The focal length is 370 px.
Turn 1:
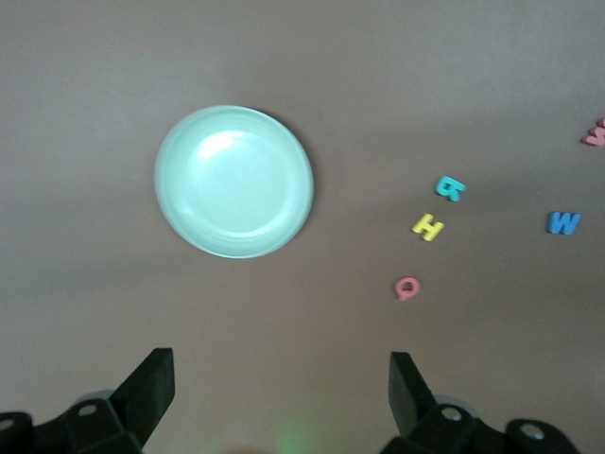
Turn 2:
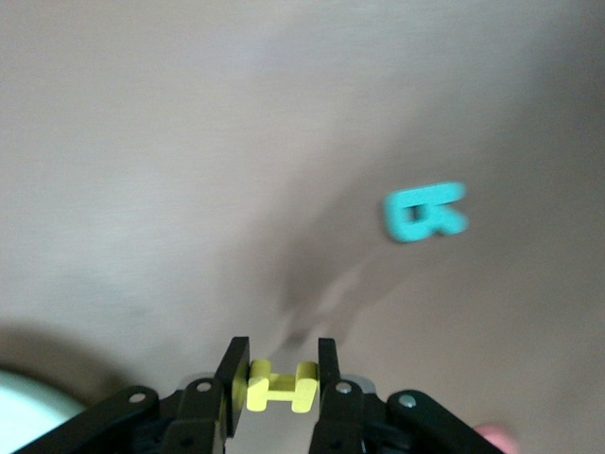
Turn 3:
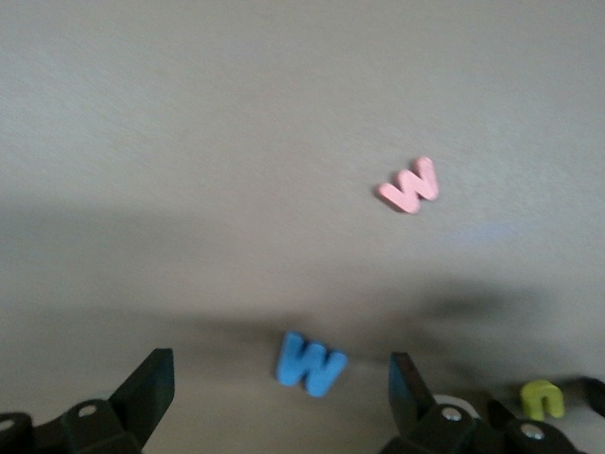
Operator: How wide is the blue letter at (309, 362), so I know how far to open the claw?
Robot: 3.9 cm
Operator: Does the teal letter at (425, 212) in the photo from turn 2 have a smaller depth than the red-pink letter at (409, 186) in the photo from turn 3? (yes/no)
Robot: yes
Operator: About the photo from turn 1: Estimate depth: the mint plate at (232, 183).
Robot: 49.3 cm
